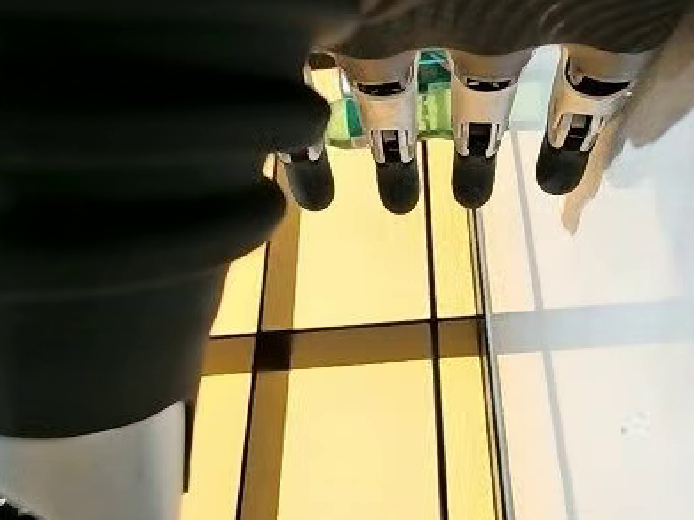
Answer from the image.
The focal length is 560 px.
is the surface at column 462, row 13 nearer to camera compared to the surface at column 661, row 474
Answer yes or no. yes
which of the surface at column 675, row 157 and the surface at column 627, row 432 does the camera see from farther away the surface at column 627, row 432
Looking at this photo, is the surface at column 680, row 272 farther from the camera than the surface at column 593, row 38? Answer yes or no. yes
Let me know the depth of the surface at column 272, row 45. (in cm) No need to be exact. about 7 centimetres
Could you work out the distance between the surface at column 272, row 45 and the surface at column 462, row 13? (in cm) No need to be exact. about 4 centimetres
